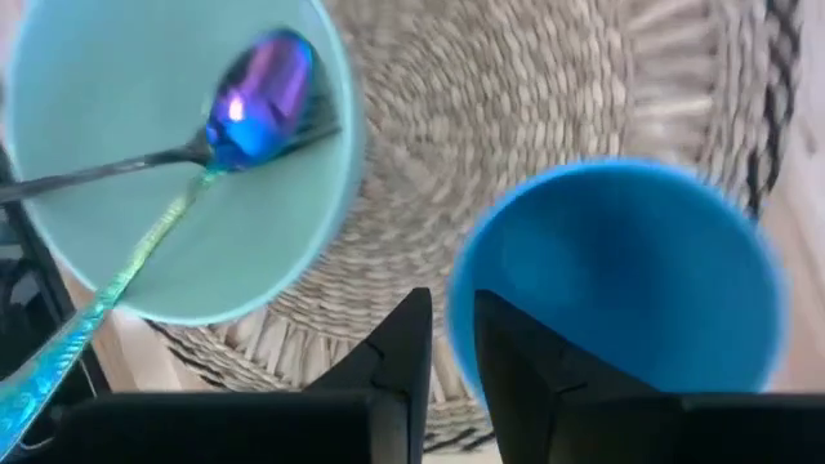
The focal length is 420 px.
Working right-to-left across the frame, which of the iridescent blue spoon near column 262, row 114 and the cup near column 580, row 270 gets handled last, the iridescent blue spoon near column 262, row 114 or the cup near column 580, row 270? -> the iridescent blue spoon
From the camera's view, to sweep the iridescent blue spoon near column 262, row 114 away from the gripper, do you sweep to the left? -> yes
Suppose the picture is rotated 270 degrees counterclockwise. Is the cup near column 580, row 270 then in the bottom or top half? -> bottom
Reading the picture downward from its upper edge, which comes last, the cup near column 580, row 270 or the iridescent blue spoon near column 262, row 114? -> the cup
